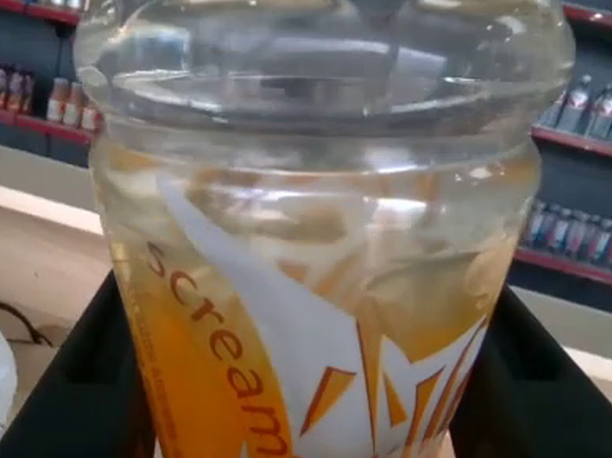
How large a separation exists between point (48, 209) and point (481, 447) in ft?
1.475

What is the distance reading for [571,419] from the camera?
2.88 inches

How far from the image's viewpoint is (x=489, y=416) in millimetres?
80

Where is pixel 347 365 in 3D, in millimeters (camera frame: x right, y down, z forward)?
(6, 19, 73)

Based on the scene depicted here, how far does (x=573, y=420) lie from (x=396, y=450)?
26 mm

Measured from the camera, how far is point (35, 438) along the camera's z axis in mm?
65

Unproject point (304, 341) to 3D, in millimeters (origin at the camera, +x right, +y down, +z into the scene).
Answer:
(0, 16, 71)

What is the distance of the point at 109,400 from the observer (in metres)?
0.072

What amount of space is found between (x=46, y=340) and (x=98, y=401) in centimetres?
53.5

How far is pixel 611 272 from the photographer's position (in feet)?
6.289

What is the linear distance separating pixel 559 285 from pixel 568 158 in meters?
0.484

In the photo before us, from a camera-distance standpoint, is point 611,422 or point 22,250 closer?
point 611,422

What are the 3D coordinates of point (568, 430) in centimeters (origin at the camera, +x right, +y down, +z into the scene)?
(3.5, 2.7, 7.1)

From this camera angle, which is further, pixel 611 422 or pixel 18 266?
pixel 18 266

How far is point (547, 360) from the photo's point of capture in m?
0.085

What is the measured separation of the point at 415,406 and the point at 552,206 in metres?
2.236

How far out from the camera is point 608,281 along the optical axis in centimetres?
190.3

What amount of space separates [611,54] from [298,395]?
226.6cm

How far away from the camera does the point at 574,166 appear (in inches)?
80.84

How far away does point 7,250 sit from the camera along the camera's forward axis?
562 millimetres
